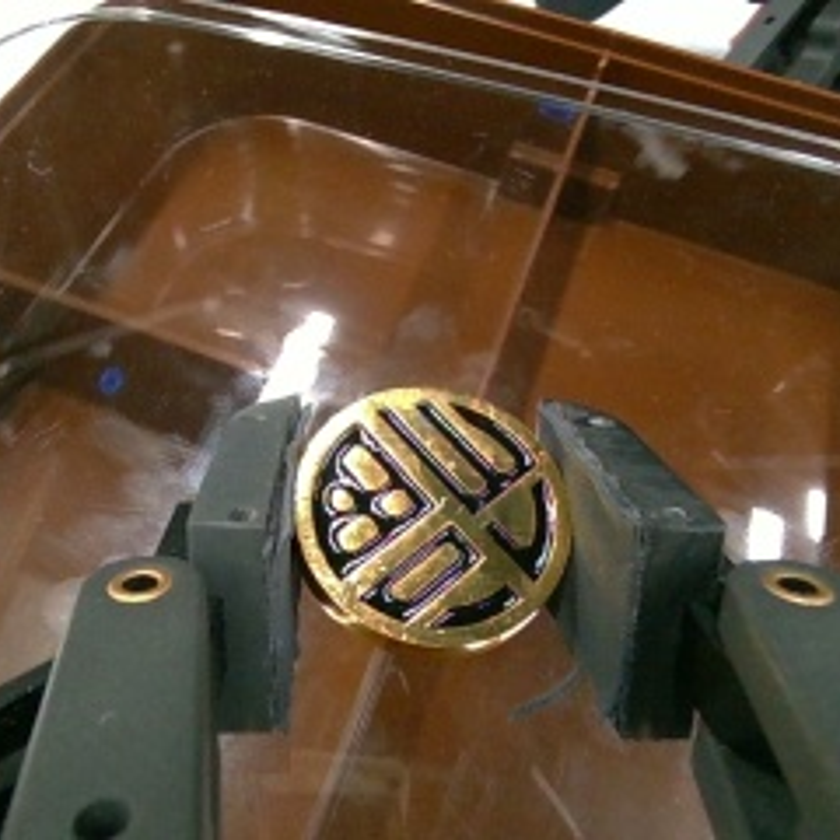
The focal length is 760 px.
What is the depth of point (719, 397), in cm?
21.3
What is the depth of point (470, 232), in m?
0.236
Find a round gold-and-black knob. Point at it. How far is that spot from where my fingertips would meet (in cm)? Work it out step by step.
Where the fingertips would meet: at (418, 470), depth ≈ 11.4 cm
Round gold-and-black knob: at (435, 523), depth ≈ 8.8 cm
Ahead = object depth - fingertip depth = 8.8 - 11.4 = -2.6 cm
Right of the fingertips ≈ 0.0 cm
Down from the fingertips ≈ 0.4 cm
Total distance = √(ahead² + right² + down²) = √((-2.6)² + 0.0² + 0.4²) = 2.6 cm
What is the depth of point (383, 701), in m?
0.171
